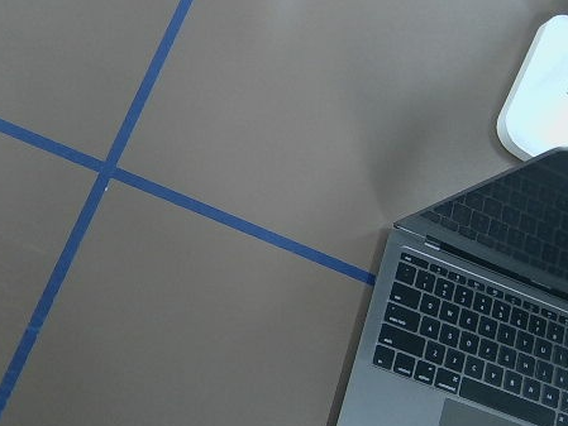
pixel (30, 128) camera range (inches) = 18.3
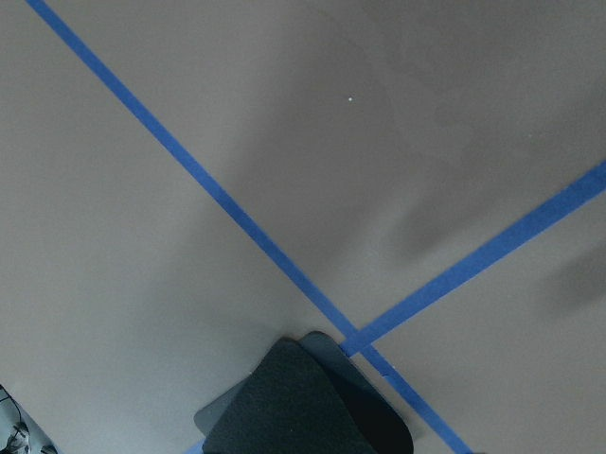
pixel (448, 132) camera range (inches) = 7.6
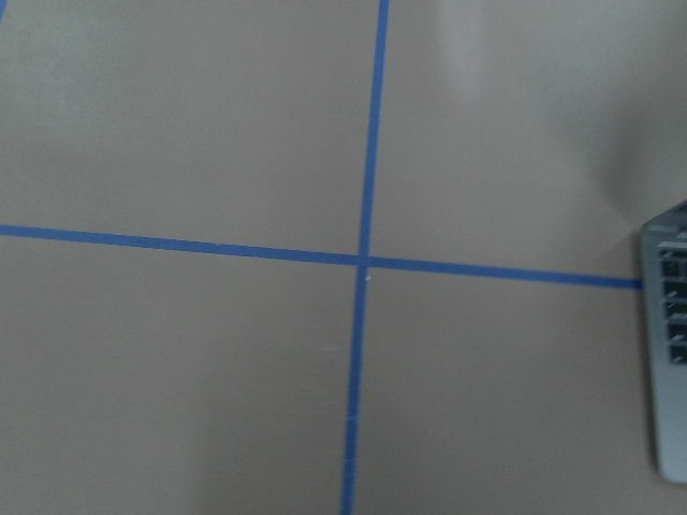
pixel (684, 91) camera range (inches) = 17.4
